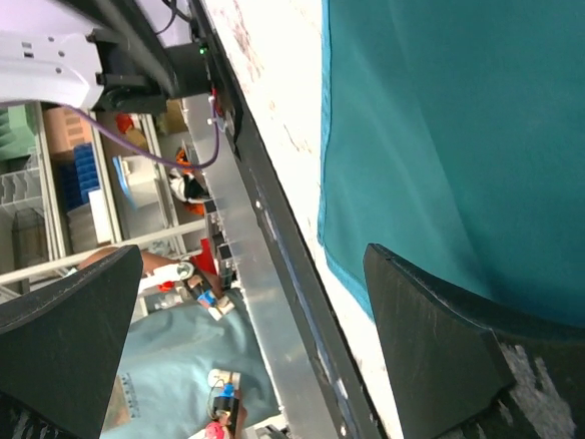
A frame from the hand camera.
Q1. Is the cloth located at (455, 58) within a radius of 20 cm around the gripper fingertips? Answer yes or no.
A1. Yes.

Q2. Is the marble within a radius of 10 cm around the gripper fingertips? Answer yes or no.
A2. No.

